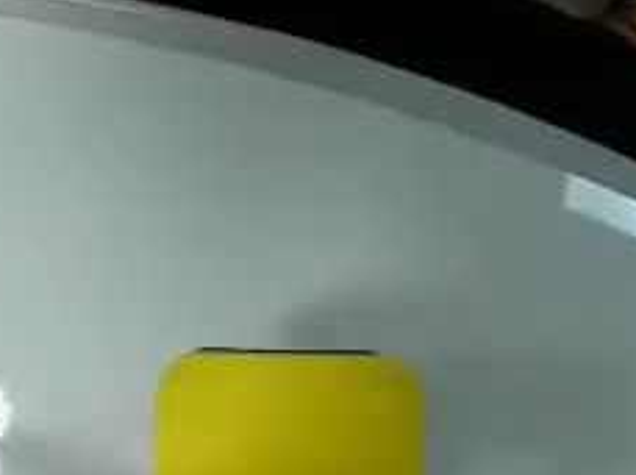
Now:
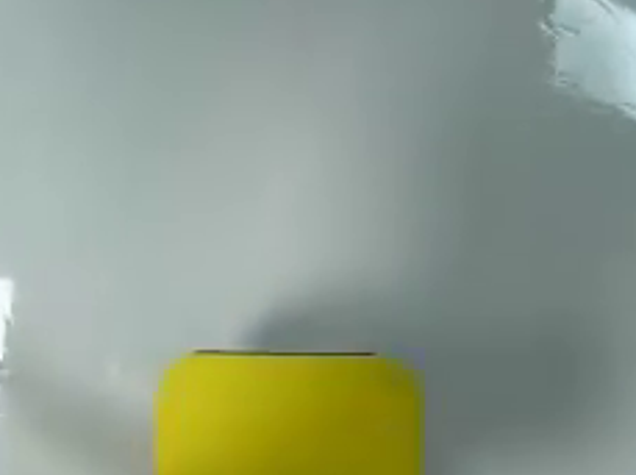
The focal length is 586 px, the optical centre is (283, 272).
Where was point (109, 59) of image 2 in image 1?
out of view
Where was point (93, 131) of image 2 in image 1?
out of view
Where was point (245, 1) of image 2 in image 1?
out of view
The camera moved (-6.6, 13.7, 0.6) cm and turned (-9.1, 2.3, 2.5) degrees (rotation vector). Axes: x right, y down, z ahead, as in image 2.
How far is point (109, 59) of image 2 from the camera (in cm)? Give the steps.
In image 1: out of view, so can't triangulate
Depth by eye ≈ 15.9 cm
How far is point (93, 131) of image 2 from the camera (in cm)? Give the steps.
In image 1: out of view, so can't triangulate
Depth by eye ≈ 15.8 cm
